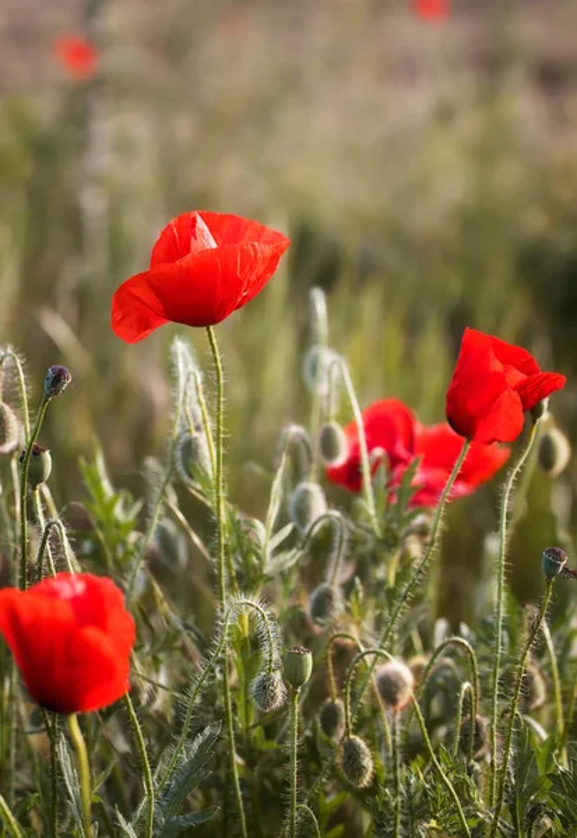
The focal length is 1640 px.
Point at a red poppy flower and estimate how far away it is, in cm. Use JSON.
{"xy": [197, 274], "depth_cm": 56.1}
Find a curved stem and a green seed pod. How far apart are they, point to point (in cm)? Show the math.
Curved stem: pixel (500, 604), depth: about 58.7 cm
Green seed pod: pixel (306, 504), depth: about 68.6 cm
Difference in the image plane: about 7.5 cm
Depth difference = 68.6 - 58.7 = 9.9 cm
Straight-line distance = sqrt(difference in the image plane^2 + depth difference^2) = sqrt(7.5^2 + 9.9^2) = 12.4 cm
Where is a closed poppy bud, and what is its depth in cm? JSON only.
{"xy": [553, 451], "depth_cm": 70.7}
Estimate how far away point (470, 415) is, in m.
0.59
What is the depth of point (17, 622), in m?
0.49
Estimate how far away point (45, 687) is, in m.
0.50
